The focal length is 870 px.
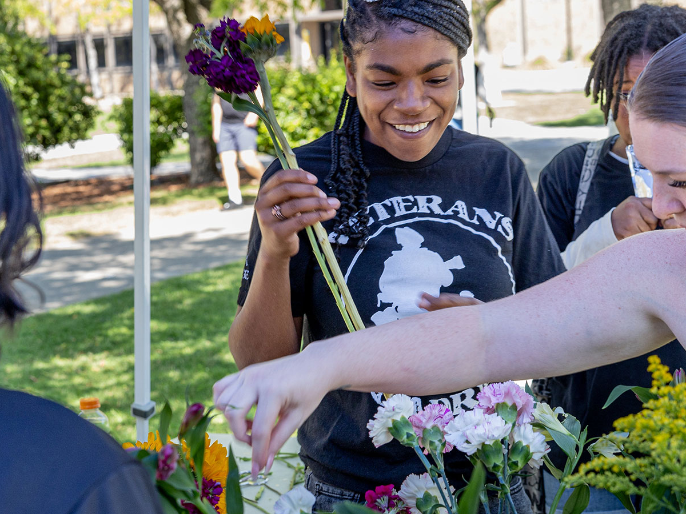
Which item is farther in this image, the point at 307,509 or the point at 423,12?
the point at 423,12

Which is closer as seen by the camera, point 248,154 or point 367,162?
point 367,162

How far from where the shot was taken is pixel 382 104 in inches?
70.7

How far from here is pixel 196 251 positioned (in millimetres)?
8108

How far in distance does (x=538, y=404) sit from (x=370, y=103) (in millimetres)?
788

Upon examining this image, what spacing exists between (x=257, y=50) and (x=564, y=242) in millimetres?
1296

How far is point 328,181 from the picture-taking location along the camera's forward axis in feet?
5.92

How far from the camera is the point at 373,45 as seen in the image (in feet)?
5.85

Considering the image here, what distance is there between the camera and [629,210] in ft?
6.85

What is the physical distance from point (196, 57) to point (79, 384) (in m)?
3.89

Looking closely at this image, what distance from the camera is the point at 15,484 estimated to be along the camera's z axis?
762 millimetres

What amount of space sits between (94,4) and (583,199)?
69.3ft

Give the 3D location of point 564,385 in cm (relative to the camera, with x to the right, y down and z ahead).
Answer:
(56, 33, 221)

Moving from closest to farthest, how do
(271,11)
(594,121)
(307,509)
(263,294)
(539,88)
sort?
(307,509) < (263,294) < (271,11) < (594,121) < (539,88)

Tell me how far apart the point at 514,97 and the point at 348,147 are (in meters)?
23.4

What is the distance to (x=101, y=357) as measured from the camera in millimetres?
5381

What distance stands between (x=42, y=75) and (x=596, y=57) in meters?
10.7

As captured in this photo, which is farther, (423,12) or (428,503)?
(423,12)

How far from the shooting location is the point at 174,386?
16.0 feet

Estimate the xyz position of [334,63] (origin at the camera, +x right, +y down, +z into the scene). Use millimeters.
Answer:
(-115, -2506, 11281)

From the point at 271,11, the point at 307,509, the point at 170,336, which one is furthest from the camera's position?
the point at 271,11

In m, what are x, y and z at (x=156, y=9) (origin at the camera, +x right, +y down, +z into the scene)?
(-4.04, -5.36, 18.90)

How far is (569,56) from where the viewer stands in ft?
121
